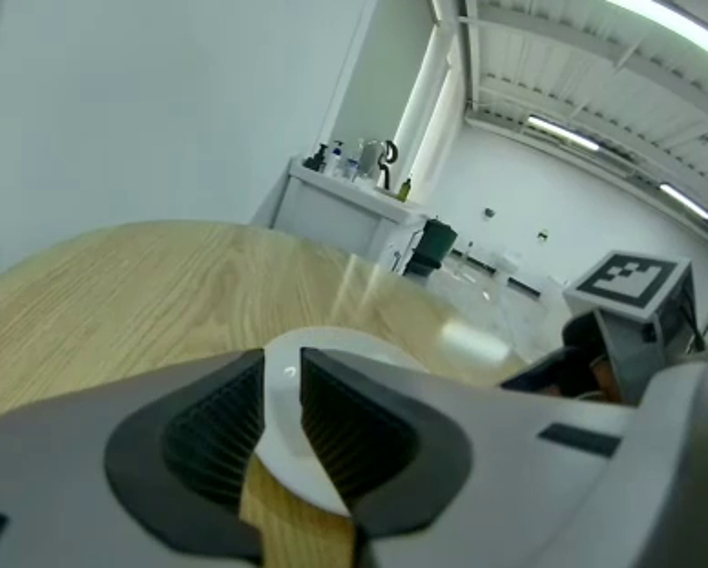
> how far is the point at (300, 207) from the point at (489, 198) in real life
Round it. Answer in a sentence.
A straight line from the point at (489, 198) to the point at (300, 207) would be 4.19 meters long.
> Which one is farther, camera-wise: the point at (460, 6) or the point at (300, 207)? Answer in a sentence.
Of the two, the point at (460, 6) and the point at (300, 207), the farther is the point at (460, 6).
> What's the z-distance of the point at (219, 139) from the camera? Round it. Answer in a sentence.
The estimated depth of the point at (219, 139) from the camera is 0.62 meters.
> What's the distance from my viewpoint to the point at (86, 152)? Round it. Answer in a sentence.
In camera coordinates, the point at (86, 152) has a depth of 0.35 meters.
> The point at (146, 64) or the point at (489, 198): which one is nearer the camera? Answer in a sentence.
In this photo, of the point at (146, 64) and the point at (489, 198), the one closer to the camera is the point at (146, 64).
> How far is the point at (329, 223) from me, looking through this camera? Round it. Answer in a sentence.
The point at (329, 223) appears at a camera distance of 0.92 meters.
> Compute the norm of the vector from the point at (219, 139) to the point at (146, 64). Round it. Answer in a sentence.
A straight line from the point at (219, 139) to the point at (146, 64) would be 0.29 meters long.
